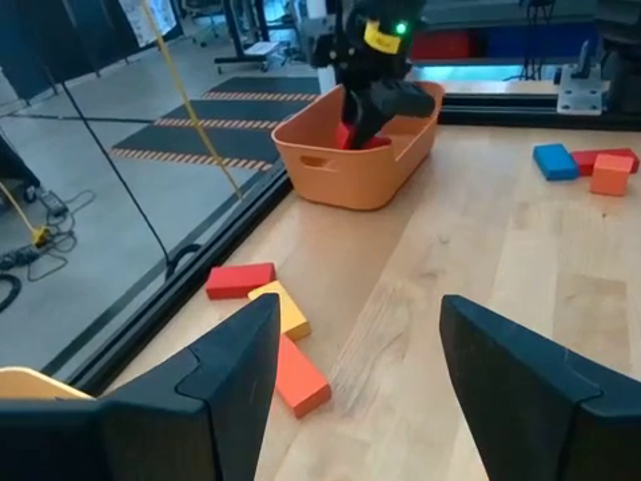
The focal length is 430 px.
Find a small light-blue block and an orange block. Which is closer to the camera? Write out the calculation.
Small light-blue block: pixel (556, 165), depth ≈ 46.1 cm
Orange block: pixel (613, 166), depth ≈ 41.6 cm
Comparison: 41.6 < 46.1
Closer: orange block
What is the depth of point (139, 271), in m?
1.861
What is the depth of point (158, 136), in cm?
313.1
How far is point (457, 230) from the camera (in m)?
0.421
